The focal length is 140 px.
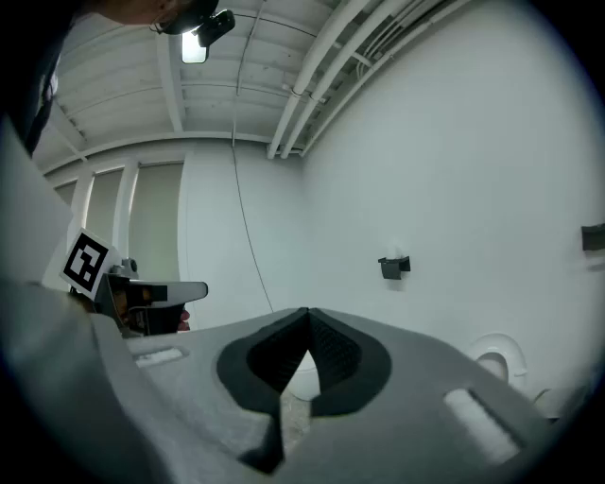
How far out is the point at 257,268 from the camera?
4.900 feet

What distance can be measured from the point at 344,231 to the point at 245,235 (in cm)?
104.9

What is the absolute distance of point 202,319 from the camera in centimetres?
115.8

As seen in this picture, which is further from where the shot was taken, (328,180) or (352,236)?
(328,180)

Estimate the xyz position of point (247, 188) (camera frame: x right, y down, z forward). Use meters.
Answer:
(-0.689, -0.626, 1.611)

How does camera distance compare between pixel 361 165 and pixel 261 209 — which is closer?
pixel 361 165

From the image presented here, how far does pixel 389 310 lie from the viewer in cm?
90.5

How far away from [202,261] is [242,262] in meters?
0.420

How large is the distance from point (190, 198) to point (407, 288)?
2.186 metres

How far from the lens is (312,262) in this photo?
1.748 metres

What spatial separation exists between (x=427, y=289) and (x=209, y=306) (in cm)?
183.1

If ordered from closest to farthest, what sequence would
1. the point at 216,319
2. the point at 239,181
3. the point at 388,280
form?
the point at 388,280 < the point at 216,319 < the point at 239,181

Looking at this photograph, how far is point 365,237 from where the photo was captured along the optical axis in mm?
1100

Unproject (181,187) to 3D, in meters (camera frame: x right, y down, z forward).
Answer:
(-1.420, -0.608, 1.295)

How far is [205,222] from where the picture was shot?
1367mm

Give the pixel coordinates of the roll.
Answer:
(397, 256)

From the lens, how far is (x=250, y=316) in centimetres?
135.8

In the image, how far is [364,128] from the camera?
38.27 inches
